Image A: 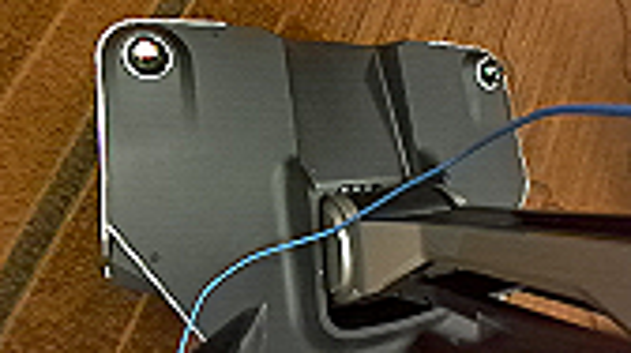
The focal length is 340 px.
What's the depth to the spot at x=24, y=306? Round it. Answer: About 22 inches.
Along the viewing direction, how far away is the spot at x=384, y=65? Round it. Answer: About 22 inches.
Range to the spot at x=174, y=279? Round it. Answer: About 15 inches.
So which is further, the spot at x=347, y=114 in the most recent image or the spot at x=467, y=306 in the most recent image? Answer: The spot at x=347, y=114 in the most recent image.
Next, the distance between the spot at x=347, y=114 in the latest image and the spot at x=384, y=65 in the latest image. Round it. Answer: About 5 inches.
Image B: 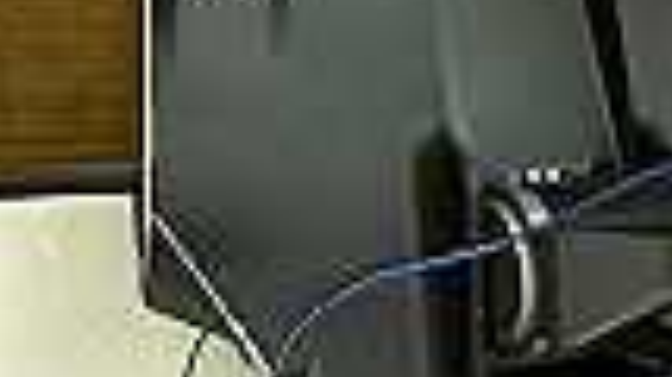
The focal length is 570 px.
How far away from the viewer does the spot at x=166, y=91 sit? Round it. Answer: About 16 inches.
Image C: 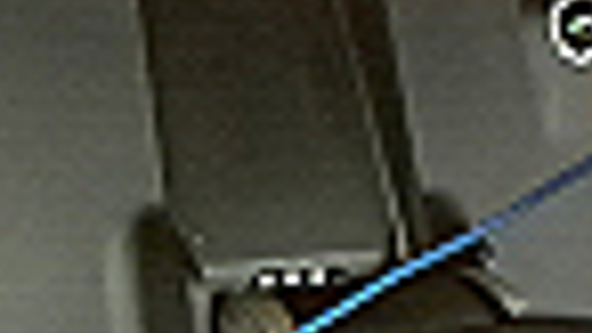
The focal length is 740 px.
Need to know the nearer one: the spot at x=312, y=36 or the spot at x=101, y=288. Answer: The spot at x=101, y=288.
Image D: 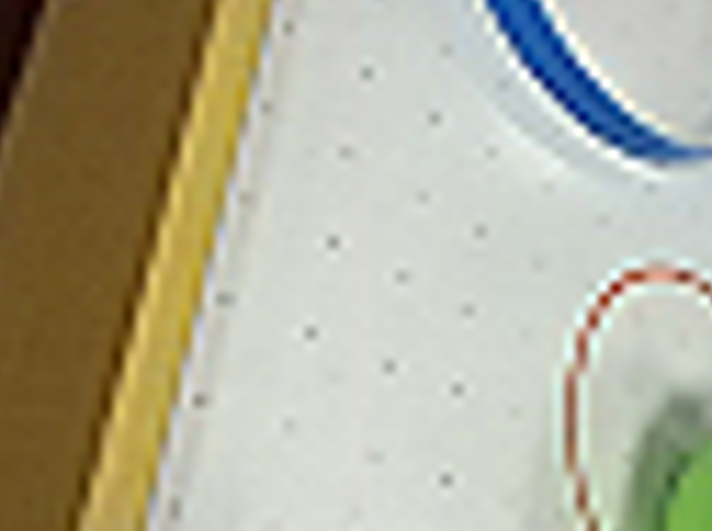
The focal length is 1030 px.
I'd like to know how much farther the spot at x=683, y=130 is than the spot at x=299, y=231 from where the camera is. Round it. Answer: About 5 inches.
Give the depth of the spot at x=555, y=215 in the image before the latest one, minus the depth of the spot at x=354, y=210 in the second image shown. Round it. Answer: 6 inches.
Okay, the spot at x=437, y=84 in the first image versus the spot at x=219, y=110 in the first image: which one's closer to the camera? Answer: The spot at x=219, y=110 in the first image.
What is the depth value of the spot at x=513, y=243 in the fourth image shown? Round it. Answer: About 13 inches.
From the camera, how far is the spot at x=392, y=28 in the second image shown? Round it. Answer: About 18 inches.
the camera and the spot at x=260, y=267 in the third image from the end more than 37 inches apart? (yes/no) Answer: No.
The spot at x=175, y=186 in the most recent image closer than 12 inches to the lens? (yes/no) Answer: Yes.
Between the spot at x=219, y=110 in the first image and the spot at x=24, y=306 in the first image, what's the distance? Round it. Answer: About 19 inches.
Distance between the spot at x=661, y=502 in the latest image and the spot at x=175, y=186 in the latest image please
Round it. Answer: About 8 inches.
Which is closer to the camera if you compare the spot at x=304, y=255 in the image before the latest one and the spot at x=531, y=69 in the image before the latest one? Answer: The spot at x=304, y=255 in the image before the latest one.
